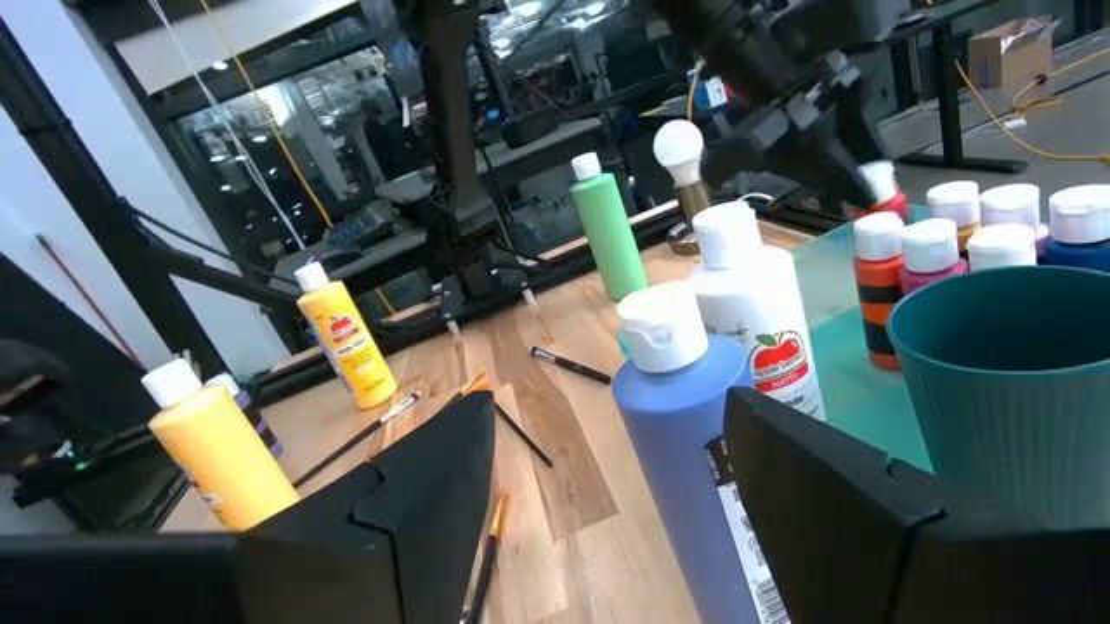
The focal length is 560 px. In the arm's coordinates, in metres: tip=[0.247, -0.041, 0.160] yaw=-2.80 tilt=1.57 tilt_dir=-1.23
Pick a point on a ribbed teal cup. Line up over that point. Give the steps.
Ribbed teal cup: pixel (999, 331)
Going straight down, the gripper lands: below the image
Error right in the image ≈ 0.158 m
Error up in the image ≈ 0.133 m
Image right, in the arm's axes = (cos(yaw), sin(yaw)) = (cos(-2.80), sin(-2.80)) = (-0.942, -0.335)
Image up, in the arm's axes = (-sin(yaw), cos(yaw)) = (0.335, -0.942)
Move = error right · image right + error up · image up = 0.158 · (-0.942, -0.335) + 0.133 · (0.335, -0.942) = (-0.104, -0.178) m
New position = tip + move = (0.247, -0.041) + (-0.104, -0.178) = (0.143, -0.219) m
Length of the move = √((-0.104)² + (-0.178)²) = 0.206 m
Already lined up (within 0.02 m)? 0.206 ≥ 0.02, so no
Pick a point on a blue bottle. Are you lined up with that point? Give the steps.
Blue bottle: pixel (680, 373)
Going straight down, the gripper lands: below the image
Error right in the image ≈ 0.017 m
Error up in the image ≈ 0.077 m
Image right, in the arm's axes = (cos(yaw), sin(yaw)) = (cos(-2.80), sin(-2.80)) = (-0.942, -0.335)
Image up, in the arm's axes = (-sin(yaw), cos(yaw)) = (0.335, -0.942)
Move = error right · image right + error up · image up = 0.017 · (-0.942, -0.335) + 0.077 · (0.335, -0.942) = (0.010, -0.078) m
New position = tip + move = (0.247, -0.041) + (0.010, -0.078) = (0.257, -0.119) m
Length of the move = √(0.010² + (-0.078)²) = 0.079 m
Lined up (within 0.02 m)? 0.079 ≥ 0.02, so no
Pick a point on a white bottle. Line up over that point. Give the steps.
White bottle: pixel (746, 278)
Going straight down, the gripper lands: below the image
Error right in the image ≈ 0.059 m
Error up in the image ≈ 0.138 m
Image right, in the arm's axes = (cos(yaw), sin(yaw)) = (cos(-2.80), sin(-2.80)) = (-0.942, -0.335)
Image up, in the arm's axes = (-sin(yaw), cos(yaw)) = (0.335, -0.942)
Move = error right · image right + error up · image up = 0.059 · (-0.942, -0.335) + 0.138 · (0.335, -0.942) = (-0.009, -0.150) m
New position = tip + move = (0.247, -0.041) + (-0.009, -0.150) = (0.238, -0.191) m
Length of the move = √((-0.009)² + (-0.150)²) = 0.150 m
Already lined up (within 0.02 m)? 0.150 ≥ 0.02, so no
